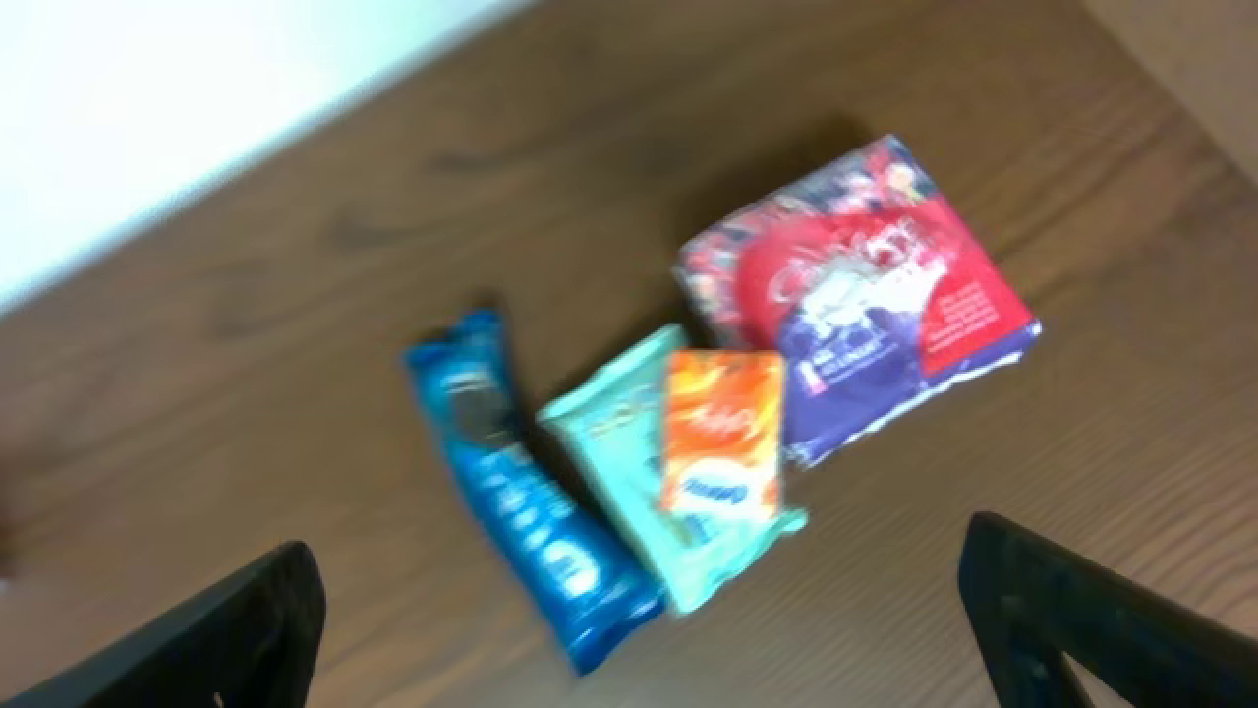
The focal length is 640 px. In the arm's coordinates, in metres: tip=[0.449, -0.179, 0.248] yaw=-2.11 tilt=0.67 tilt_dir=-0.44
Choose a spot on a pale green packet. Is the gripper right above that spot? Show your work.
Pale green packet: at (696, 549)
Spot straight below the gripper: (662, 530)
Error right in the picture ≈ 0.017 m
Error up in the picture ≈ -0.009 m
Picture right, in the arm's axes = (cos(yaw), sin(yaw)) = (cos(-2.11), sin(-2.11)) = (-0.513, -0.858)
Picture up, in the arm's axes = (-sin(yaw), cos(yaw)) = (0.858, -0.513)
Move = error right · picture right + error up · picture up = 0.017 · (-0.513, -0.858) + (-0.009) · (0.858, -0.513) = (-0.016, -0.010) m
Goal = tip + move = (0.449, -0.179) + (-0.016, -0.010) = (0.433, -0.189) m
Distance to move = √((-0.016)² + (-0.010)²) = 0.019 m
Lined up (within 0.02 m)? 0.019 < 0.02, so yes
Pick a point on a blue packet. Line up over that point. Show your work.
Blue packet: at (596, 592)
Spot straight below the gripper: (662, 530)
Error right in the picture ≈ -0.033 m
Error up in the picture ≈ -0.030 m
Picture right, in the arm's axes = (cos(yaw), sin(yaw)) = (cos(-2.11), sin(-2.11)) = (-0.513, -0.858)
Picture up, in the arm's axes = (-sin(yaw), cos(yaw)) = (0.858, -0.513)
Move = error right · picture right + error up · picture up = -0.033 · (-0.513, -0.858) + (-0.030) · (0.858, -0.513) = (-0.009, 0.044) m
Goal = tip + move = (0.449, -0.179) + (-0.009, 0.044) = (0.440, -0.135) m
Distance to move = √((-0.009)² + 0.044²) = 0.045 m
Lined up already (within 0.02 m)? 0.045 ≥ 0.02, so no
